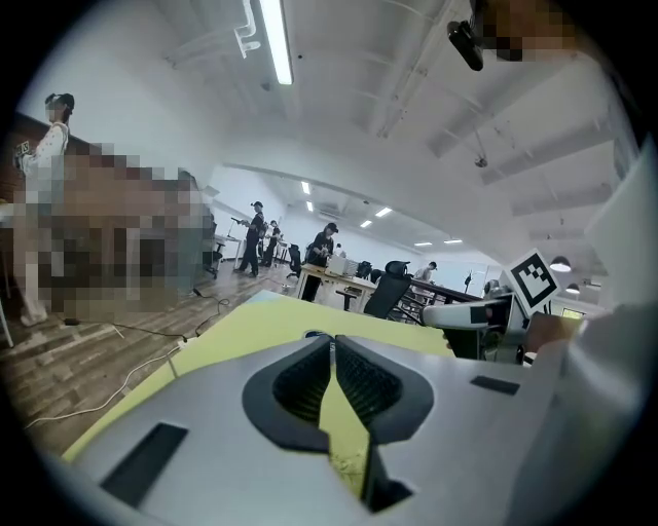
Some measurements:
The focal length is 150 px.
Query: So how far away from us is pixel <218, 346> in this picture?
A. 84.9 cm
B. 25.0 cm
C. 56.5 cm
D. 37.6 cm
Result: B. 25.0 cm
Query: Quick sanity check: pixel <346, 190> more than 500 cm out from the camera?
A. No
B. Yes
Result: A. No
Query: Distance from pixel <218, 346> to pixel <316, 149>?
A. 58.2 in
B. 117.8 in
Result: B. 117.8 in
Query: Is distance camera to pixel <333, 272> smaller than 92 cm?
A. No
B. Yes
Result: A. No
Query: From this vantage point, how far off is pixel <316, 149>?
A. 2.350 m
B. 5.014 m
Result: A. 2.350 m
